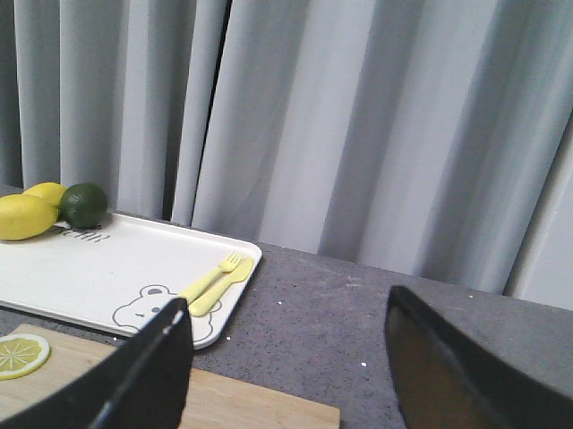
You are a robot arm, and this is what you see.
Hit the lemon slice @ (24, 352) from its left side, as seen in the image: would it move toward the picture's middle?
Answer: yes
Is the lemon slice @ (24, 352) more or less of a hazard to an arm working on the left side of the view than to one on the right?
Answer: more
